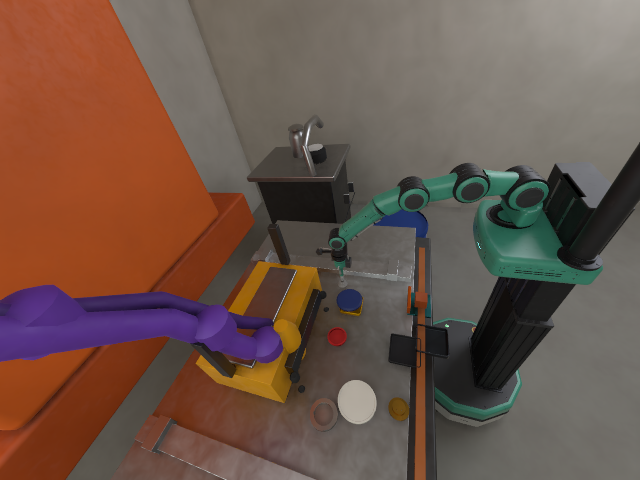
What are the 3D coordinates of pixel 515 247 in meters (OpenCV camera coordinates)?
(0.565, 0.022, 0.739)

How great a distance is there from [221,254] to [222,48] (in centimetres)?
218.3

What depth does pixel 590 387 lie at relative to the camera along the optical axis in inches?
59.27

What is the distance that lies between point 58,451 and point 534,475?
2070 mm

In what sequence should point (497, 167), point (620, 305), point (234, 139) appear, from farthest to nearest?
point (234, 139) > point (497, 167) > point (620, 305)

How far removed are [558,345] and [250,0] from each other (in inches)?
139.44

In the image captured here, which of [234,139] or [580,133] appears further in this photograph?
[234,139]

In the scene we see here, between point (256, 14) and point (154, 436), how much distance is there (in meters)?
2.99

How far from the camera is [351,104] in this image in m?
2.51

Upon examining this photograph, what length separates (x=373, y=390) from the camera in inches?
37.21

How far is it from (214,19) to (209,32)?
5.05 inches

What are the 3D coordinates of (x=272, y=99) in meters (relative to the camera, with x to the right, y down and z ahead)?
(-0.501, -1.482, 2.696)

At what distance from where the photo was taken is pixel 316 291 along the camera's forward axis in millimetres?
1114

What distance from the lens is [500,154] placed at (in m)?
2.44

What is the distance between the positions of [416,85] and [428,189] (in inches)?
78.03

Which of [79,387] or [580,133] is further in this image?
[580,133]

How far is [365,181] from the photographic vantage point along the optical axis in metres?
3.03

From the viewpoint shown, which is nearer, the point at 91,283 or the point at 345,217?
the point at 91,283

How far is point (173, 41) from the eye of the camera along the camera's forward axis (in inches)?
86.95

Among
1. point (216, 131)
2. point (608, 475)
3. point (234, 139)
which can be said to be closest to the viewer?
point (608, 475)

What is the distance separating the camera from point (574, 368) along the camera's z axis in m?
1.59

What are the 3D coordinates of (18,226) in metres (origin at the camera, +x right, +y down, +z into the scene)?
(-0.895, -0.040, 0.759)

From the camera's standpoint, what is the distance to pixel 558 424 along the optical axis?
1407 millimetres
